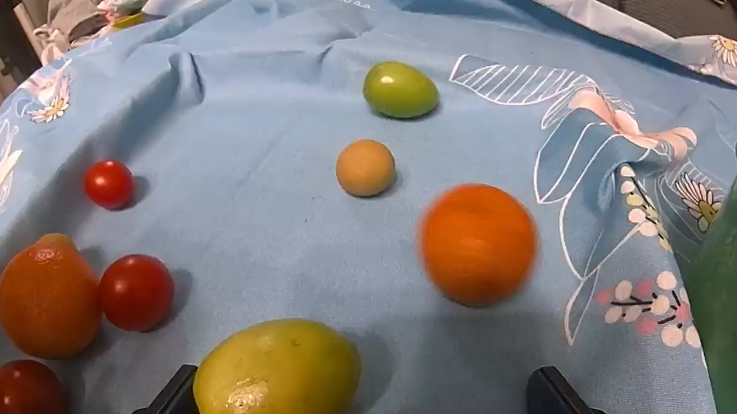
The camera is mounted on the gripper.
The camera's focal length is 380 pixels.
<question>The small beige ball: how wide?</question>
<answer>About 2.6 cm.</answer>
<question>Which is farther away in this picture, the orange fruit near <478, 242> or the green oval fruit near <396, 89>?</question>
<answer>The green oval fruit.</answer>
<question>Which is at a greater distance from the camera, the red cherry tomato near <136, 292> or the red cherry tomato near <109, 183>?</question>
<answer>The red cherry tomato near <109, 183>.</answer>
